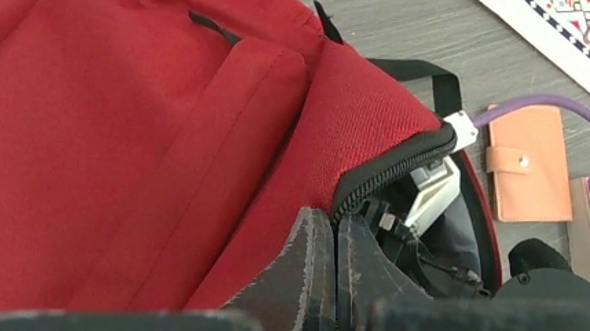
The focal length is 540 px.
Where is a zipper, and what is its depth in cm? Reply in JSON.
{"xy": [422, 149], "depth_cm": 20.2}
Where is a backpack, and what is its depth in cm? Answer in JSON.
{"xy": [129, 110], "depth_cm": 34.1}
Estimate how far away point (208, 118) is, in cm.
34.2
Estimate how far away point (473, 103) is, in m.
0.491
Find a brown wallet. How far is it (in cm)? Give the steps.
Pixel: (527, 162)
Endpoints: (521, 108), (532, 220)
Size in pixels = √((532 - 521)² + (220 - 108)²) = 113 px
Real size ≈ 10.1 cm
Depth = focal length × real size / size in pixels = 540 × 10.1 / 113 = 48.3 cm
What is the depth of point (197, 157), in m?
0.337
